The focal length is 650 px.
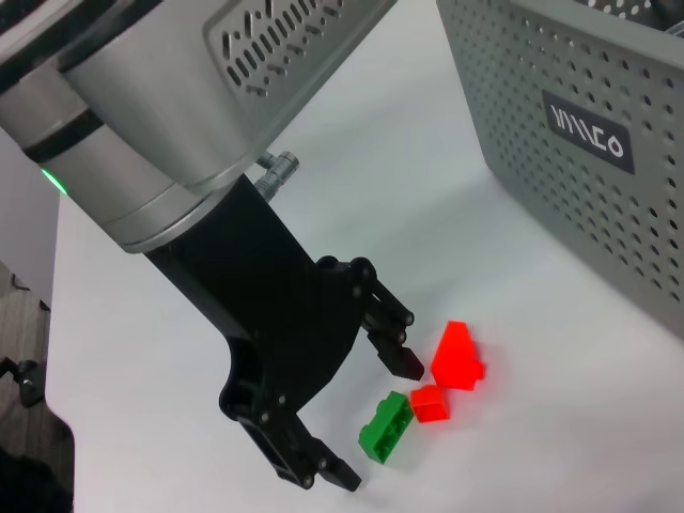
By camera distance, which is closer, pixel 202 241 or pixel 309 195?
pixel 202 241

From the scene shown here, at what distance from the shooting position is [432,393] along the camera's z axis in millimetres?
306

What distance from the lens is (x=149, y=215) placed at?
19.2cm

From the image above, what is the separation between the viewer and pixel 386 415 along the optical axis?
0.307m

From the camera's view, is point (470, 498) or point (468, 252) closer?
point (470, 498)

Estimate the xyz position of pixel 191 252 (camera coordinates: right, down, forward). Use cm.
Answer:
(-5.1, -0.2, 21.3)

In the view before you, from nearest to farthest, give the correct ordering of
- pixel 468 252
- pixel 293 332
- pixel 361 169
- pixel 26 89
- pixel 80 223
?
1. pixel 26 89
2. pixel 293 332
3. pixel 468 252
4. pixel 361 169
5. pixel 80 223

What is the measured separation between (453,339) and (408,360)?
2.5 centimetres

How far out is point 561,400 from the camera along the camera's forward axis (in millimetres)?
294

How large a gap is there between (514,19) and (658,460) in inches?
7.37

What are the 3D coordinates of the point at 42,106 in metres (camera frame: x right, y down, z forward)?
(-0.080, -0.040, 0.171)

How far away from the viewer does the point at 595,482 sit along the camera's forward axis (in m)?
0.263

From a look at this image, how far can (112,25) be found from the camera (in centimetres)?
15.8

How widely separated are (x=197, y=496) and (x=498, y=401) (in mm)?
160

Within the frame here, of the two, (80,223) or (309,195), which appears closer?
(309,195)

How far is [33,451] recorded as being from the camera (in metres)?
1.476

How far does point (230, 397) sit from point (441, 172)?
251mm

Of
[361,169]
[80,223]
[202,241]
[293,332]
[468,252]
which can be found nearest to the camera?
[202,241]

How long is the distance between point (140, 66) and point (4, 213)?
2.288ft

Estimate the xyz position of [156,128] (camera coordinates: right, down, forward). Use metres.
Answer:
(-0.051, -0.035, 0.172)

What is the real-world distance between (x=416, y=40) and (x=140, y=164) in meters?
0.475

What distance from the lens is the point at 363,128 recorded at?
1.737 ft

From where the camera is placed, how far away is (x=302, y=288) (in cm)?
24.8
